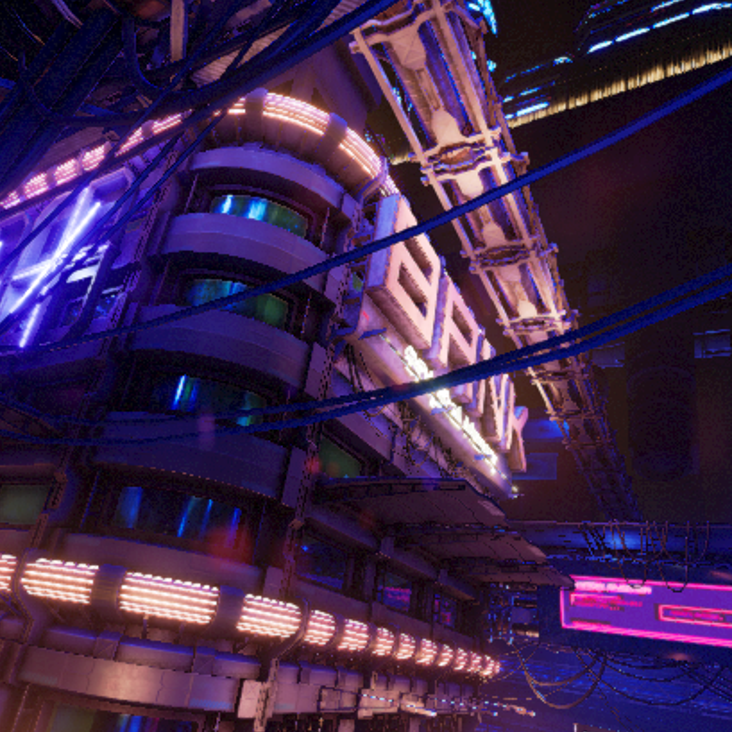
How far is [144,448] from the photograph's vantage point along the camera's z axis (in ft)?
42.2

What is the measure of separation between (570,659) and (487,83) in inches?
2254

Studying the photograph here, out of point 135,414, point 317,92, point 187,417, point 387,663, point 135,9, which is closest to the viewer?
point 187,417

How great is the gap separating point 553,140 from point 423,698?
80160mm

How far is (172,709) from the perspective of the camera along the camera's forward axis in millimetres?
10964

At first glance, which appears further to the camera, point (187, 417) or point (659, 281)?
point (659, 281)

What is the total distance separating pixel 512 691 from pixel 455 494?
43858mm

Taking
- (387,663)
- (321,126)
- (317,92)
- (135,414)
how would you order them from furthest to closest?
1. (317,92)
2. (321,126)
3. (387,663)
4. (135,414)

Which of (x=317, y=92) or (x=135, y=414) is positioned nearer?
(x=135, y=414)

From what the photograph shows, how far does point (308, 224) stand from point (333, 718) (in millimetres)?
14534

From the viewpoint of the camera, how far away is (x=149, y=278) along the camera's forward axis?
15921mm

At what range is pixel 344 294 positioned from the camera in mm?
17033

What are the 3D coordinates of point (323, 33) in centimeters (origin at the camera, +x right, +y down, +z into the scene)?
(-24, -178, 333)

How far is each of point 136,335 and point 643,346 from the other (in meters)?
72.1

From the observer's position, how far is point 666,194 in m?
78.2

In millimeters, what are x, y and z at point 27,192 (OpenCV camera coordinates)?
(-12633, -6343, 21835)

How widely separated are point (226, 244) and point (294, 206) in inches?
112

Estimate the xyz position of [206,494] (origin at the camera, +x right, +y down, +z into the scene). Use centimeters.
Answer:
(-377, 307, 1313)

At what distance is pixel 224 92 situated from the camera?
3.66 metres

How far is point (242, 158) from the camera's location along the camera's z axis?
1700 centimetres

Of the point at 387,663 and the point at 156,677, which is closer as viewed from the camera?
the point at 156,677

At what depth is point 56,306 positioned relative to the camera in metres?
17.5

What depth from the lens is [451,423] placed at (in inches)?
845
